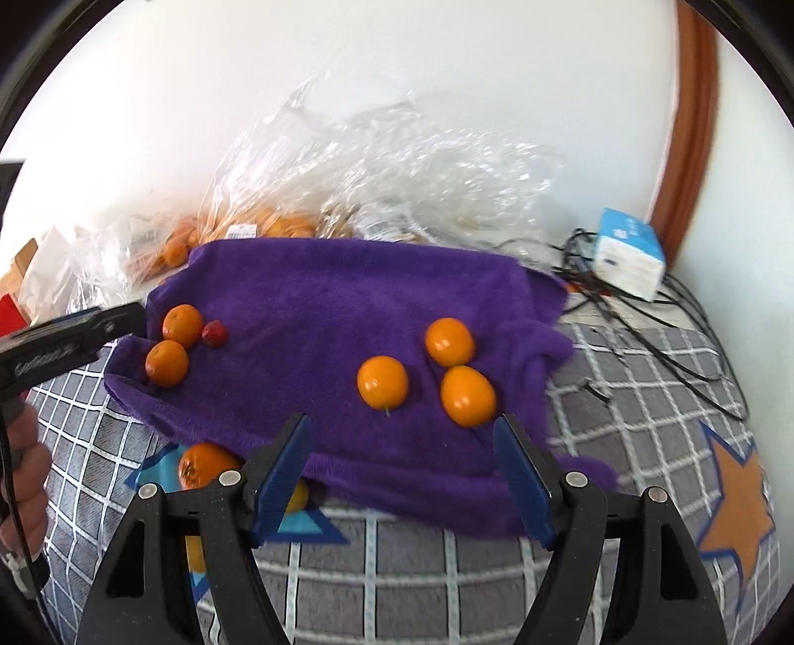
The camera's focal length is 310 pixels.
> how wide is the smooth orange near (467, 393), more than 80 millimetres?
no
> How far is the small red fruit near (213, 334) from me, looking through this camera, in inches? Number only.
8.4
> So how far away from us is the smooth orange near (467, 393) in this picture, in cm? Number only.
16.9
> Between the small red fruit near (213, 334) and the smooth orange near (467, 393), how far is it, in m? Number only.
0.198
